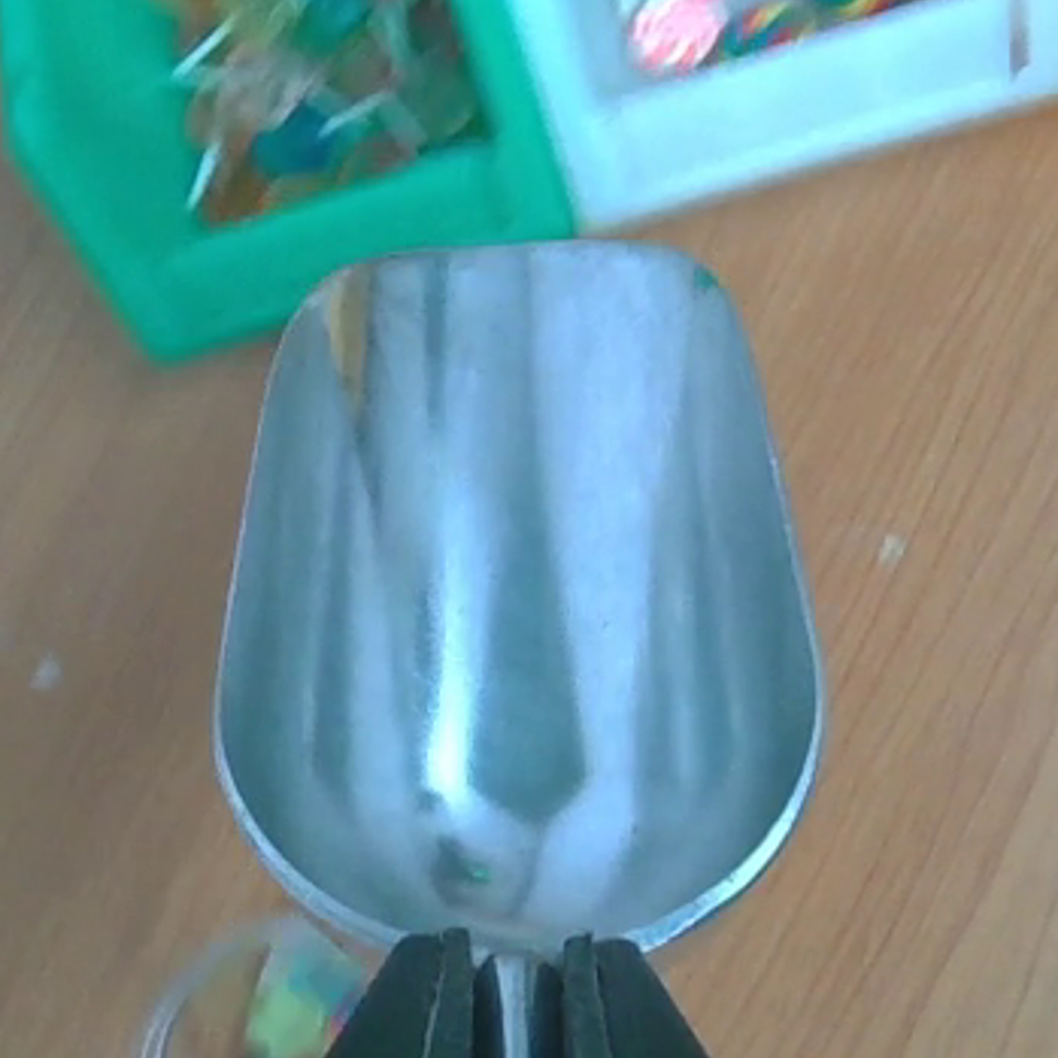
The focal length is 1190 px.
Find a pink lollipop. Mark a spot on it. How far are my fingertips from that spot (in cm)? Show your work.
Where the fingertips would meet: pixel (521, 1012), depth ≈ 9.5 cm
Pink lollipop: pixel (677, 25), depth ≈ 31.1 cm
Forward = object depth - fingertip depth = 31.1 - 9.5 = 21.6 cm
Right of the fingertips ≈ 4.3 cm
Down from the fingertips ≈ -18.2 cm
Distance = sqrt(forward^2 + right^2 + down^2) = sqrt(21.6^2 + 4.3^2 + (-18.2)^2) = 28.6 cm
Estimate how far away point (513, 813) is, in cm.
11.8
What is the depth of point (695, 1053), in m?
0.071
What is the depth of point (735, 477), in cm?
13.1
